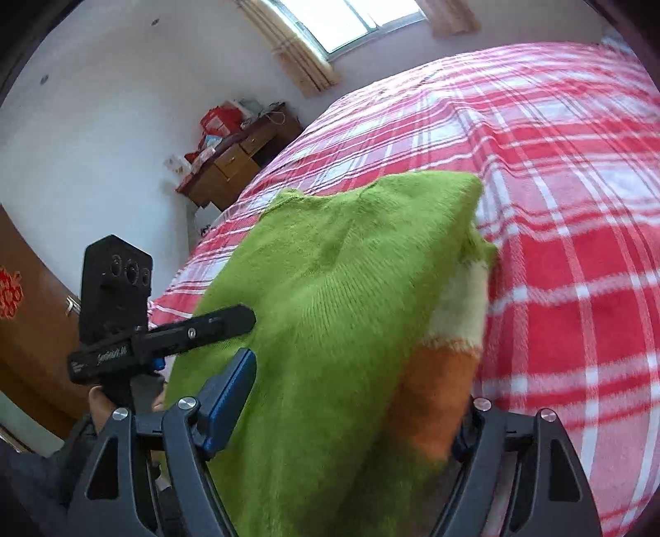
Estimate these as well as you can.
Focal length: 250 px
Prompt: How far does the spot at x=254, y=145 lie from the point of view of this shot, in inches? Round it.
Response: Roughly 67 in.

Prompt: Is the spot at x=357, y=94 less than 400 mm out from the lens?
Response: No.

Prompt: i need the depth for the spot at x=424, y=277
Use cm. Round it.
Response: It's about 9 cm away.

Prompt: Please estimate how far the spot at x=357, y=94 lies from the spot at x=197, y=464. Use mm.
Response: It comes to 1300 mm.

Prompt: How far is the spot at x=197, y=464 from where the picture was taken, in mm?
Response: 48 mm, roughly.

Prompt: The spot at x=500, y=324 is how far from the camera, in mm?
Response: Roughly 97 mm from the viewpoint.

